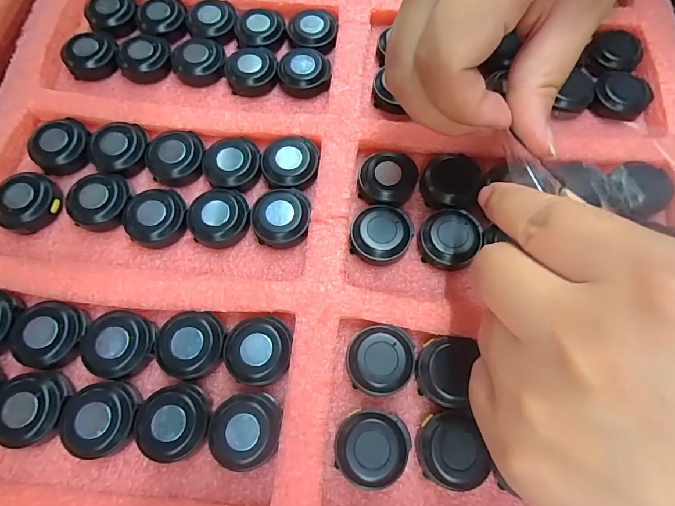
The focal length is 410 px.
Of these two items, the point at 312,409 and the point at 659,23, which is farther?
the point at 659,23

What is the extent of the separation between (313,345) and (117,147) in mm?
146

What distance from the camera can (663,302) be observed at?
90 mm

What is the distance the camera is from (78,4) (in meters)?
0.253

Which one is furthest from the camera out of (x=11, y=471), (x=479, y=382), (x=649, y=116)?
(x=649, y=116)

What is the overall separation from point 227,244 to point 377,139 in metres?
0.097

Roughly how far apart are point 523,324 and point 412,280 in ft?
0.290

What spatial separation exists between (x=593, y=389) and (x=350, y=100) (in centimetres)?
18.4

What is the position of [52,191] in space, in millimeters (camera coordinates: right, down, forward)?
(-145, -31, 210)

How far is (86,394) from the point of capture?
0.173 m

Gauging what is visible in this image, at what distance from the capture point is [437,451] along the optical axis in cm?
16.6

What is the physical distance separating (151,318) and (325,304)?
0.082 metres

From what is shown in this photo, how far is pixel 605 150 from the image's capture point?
21.3 cm

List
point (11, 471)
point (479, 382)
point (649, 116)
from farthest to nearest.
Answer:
point (649, 116) → point (11, 471) → point (479, 382)

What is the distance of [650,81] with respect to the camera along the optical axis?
0.767 feet

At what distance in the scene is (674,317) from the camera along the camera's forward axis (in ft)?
0.290

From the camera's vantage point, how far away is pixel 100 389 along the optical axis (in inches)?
6.88

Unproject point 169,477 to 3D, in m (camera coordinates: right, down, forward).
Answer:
(-0.070, 0.093, 0.170)

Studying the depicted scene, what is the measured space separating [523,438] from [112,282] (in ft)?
0.579

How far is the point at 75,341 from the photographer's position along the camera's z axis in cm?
18.1

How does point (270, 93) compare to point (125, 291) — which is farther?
point (270, 93)

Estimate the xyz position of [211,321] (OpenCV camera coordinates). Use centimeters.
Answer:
(-5.7, 3.1, 18.5)
